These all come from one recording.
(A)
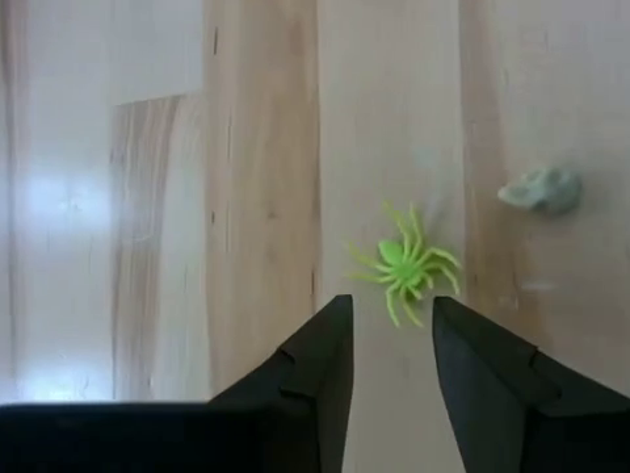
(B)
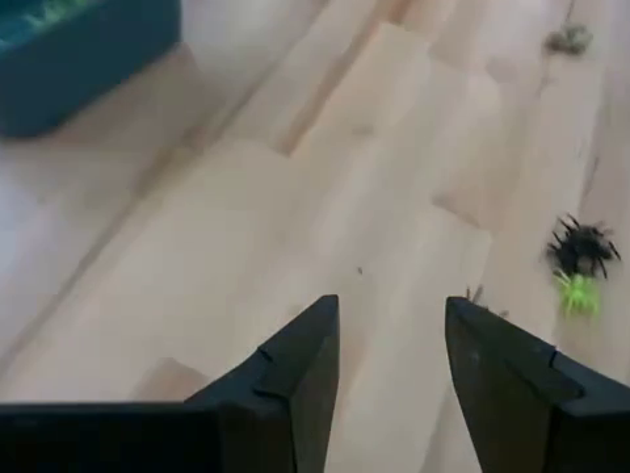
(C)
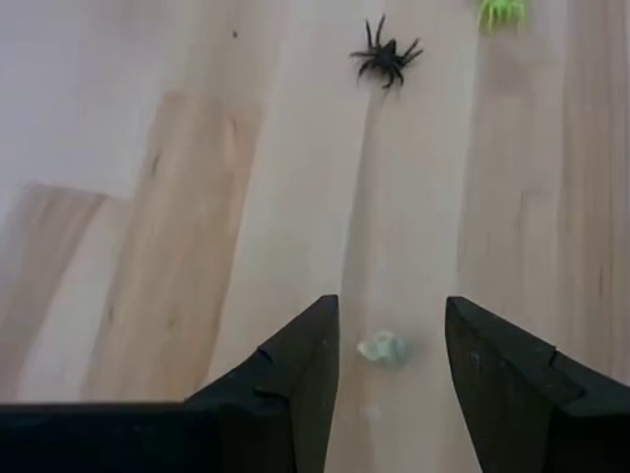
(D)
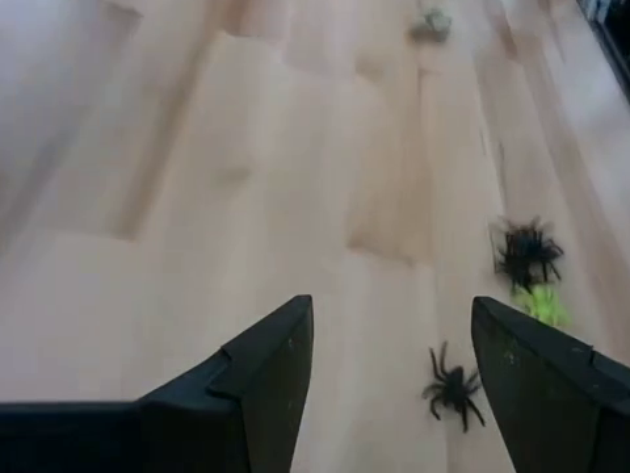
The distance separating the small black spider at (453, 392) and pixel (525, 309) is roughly 6 centimetres.
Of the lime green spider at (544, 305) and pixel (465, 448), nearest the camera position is pixel (465, 448).
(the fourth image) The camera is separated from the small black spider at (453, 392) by 17 centimetres.
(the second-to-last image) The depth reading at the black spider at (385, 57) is 19 centimetres.
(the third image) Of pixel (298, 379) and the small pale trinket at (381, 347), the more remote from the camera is the small pale trinket at (381, 347).
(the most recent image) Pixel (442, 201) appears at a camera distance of 22 centimetres.
